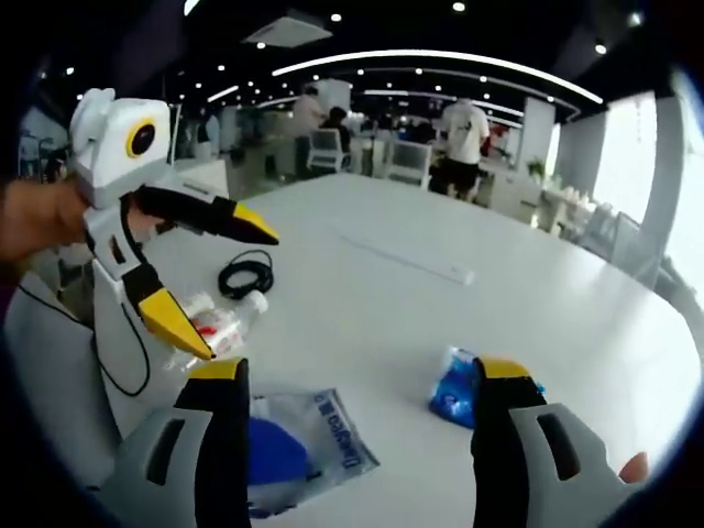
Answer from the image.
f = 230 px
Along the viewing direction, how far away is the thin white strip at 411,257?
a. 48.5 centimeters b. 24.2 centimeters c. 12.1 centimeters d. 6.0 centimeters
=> a. 48.5 centimeters
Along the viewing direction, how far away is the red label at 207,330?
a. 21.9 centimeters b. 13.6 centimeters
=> a. 21.9 centimeters
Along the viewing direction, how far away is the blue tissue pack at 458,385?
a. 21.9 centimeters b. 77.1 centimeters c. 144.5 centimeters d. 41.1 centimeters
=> a. 21.9 centimeters
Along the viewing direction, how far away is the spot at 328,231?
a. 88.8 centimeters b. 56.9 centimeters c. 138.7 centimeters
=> b. 56.9 centimeters
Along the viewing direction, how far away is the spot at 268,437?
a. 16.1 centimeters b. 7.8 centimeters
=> a. 16.1 centimeters
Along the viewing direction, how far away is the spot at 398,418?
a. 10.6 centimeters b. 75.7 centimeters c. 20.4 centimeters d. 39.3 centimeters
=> c. 20.4 centimeters
